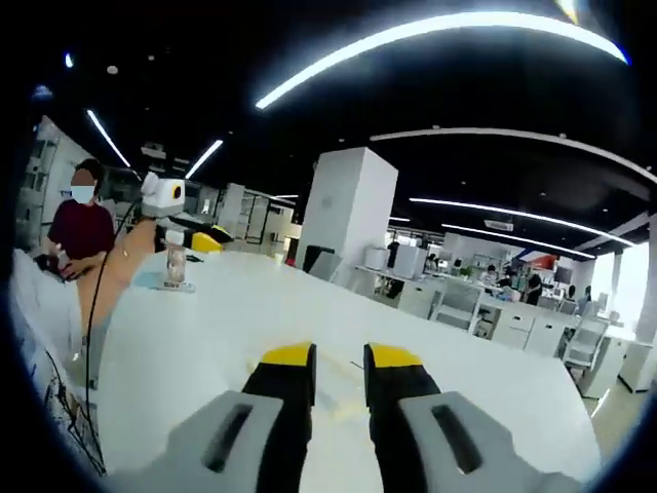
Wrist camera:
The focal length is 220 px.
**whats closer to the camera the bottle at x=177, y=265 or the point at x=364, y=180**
the bottle at x=177, y=265

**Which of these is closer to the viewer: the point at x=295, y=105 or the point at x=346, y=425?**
the point at x=346, y=425

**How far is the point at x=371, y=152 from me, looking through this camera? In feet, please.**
~10.7 ft

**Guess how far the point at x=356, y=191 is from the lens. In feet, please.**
~10.3 ft

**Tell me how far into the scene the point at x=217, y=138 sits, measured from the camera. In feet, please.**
~11.7 ft

